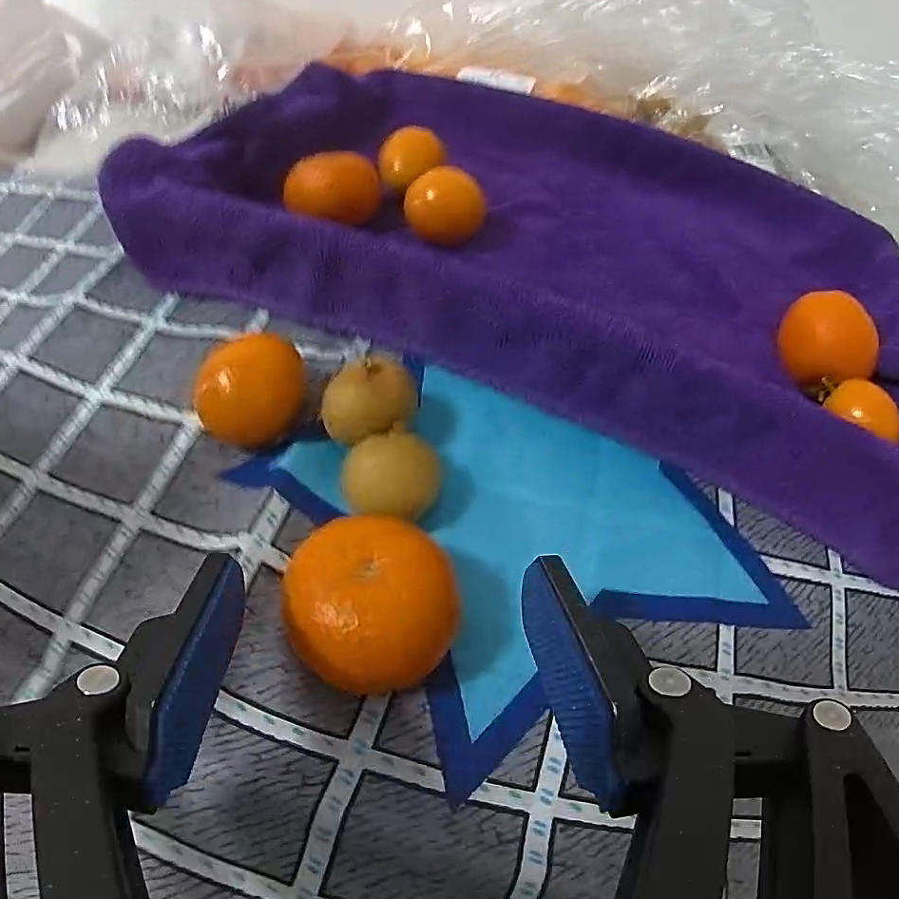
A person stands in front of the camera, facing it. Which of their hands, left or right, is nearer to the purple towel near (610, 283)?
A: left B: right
A: left

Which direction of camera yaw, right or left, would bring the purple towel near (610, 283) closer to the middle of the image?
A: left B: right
B: right

